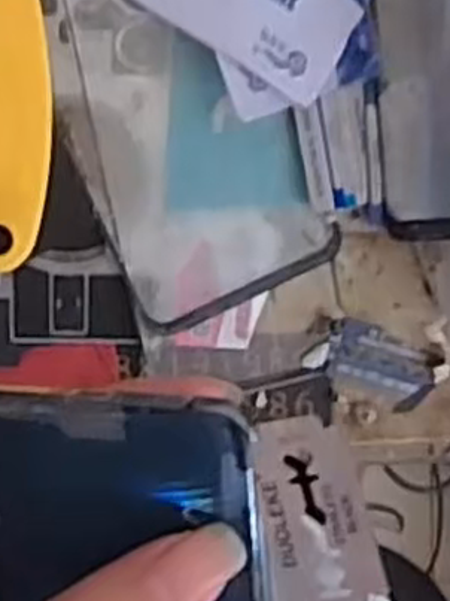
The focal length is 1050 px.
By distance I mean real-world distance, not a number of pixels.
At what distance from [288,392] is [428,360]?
50mm

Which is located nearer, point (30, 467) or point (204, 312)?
point (30, 467)

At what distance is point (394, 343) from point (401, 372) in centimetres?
1.1

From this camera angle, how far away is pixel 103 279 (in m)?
0.356

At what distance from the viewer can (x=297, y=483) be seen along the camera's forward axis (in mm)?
213

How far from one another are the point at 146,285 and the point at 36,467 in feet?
0.422

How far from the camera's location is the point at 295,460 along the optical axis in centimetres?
21.2

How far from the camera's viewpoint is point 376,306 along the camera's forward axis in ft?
1.232

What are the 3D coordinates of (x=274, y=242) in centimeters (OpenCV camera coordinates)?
(1.6, -1.9, 35.8)

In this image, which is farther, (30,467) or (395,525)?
(395,525)

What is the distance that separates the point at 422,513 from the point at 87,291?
1.161 meters

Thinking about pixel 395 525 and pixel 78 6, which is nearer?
pixel 78 6

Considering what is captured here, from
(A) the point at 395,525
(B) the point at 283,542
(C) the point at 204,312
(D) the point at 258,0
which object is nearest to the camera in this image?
(B) the point at 283,542

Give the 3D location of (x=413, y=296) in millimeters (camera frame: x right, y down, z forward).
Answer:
(65, -1, 374)

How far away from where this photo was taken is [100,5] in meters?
0.335

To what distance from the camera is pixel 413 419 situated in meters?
0.379

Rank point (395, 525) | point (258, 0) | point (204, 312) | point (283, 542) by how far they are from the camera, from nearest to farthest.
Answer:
point (283, 542) → point (258, 0) → point (204, 312) → point (395, 525)

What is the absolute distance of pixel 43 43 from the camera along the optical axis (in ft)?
1.060

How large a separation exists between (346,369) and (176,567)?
0.168 meters

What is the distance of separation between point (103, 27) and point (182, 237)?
2.81 inches

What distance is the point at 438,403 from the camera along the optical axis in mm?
378

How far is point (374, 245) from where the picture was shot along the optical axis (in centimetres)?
37.2

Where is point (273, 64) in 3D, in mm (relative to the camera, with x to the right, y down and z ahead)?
(14, -70, 325)
